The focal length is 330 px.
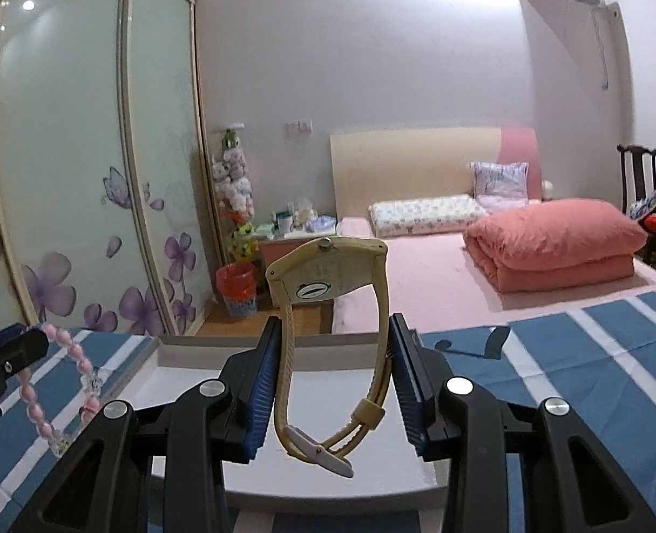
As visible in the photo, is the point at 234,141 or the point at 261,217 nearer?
the point at 234,141

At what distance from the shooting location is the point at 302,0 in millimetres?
1755

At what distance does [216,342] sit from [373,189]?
1872 millimetres

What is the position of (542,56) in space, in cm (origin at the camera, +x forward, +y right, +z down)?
(173.7, 161.8, -154.1)

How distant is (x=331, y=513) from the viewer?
0.189 metres

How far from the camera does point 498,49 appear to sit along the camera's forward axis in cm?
177.0

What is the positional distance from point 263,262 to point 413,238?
98.4 centimetres

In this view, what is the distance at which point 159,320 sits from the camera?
1569 mm

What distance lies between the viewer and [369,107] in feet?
6.562

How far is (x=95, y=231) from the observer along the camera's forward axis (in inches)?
44.39

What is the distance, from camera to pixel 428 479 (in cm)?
21.0

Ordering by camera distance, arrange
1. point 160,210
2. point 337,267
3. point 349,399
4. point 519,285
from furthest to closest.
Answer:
point 160,210, point 519,285, point 349,399, point 337,267

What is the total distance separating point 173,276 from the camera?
171.1 centimetres

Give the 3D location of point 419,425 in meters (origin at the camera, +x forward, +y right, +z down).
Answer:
(0.071, 0.021, 0.038)

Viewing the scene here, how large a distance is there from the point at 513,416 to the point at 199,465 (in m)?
0.072

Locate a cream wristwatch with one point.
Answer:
(331, 322)

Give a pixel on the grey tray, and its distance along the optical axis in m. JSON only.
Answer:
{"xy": [164, 349], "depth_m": 0.390}

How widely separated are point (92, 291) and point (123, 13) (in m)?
1.338

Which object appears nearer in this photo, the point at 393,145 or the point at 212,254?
the point at 393,145
